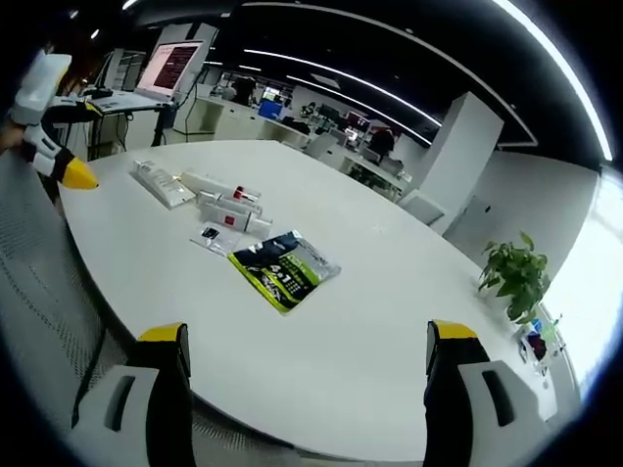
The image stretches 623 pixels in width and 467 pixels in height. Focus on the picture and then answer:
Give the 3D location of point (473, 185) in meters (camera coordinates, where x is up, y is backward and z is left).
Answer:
(0.684, -2.227, -2.325)

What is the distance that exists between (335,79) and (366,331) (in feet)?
19.432

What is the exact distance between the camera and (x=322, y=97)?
487.9 cm

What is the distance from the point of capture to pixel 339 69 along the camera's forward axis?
367.9 cm

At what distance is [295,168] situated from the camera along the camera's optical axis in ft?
2.627

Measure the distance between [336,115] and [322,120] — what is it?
1.363ft

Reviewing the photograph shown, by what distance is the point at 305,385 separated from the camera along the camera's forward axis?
0.553 ft

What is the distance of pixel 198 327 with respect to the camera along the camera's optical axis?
0.562 ft

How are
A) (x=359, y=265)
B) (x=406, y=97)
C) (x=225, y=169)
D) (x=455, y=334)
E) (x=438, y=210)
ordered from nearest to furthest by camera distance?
1. (x=455, y=334)
2. (x=359, y=265)
3. (x=225, y=169)
4. (x=438, y=210)
5. (x=406, y=97)

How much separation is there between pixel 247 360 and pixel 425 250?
728 mm

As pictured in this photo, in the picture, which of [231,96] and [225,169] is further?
[231,96]

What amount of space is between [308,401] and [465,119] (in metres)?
3.214

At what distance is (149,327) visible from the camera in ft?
0.457

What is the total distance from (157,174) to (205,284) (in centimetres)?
26.0

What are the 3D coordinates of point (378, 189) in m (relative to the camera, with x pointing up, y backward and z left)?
(0.766, -3.411, -1.168)

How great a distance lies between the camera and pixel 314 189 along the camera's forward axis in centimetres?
68.2

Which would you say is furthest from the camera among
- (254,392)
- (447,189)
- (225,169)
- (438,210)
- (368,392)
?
(447,189)

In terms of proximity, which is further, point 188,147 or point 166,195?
point 188,147

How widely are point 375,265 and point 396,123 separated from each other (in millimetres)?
5499

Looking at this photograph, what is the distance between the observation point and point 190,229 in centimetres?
27.8

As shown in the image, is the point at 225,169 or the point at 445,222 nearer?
the point at 225,169

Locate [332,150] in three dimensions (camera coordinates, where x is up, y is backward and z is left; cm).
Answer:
(98.3, -229.6, -25.1)

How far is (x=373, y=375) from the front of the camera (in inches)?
8.05
